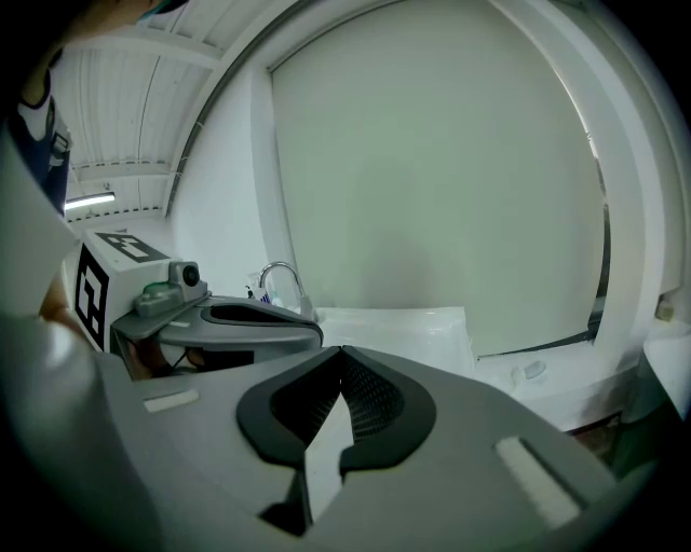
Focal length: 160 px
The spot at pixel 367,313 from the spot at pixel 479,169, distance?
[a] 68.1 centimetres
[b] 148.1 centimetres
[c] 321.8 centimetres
[a]
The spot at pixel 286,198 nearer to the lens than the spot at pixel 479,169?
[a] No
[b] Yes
[a]
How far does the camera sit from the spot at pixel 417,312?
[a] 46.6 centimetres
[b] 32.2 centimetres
[a]
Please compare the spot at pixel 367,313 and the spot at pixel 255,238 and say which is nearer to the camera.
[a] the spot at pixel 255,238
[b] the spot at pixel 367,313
[b]
